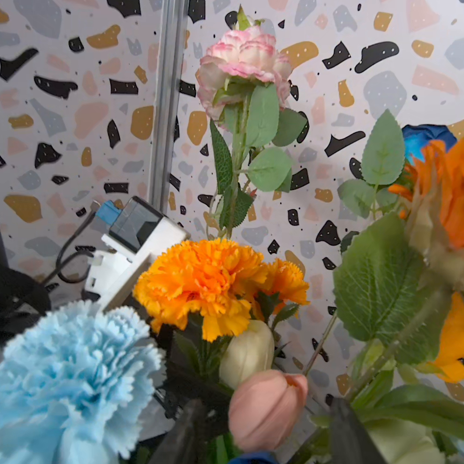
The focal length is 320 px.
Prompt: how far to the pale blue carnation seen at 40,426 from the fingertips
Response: 7.6 centimeters

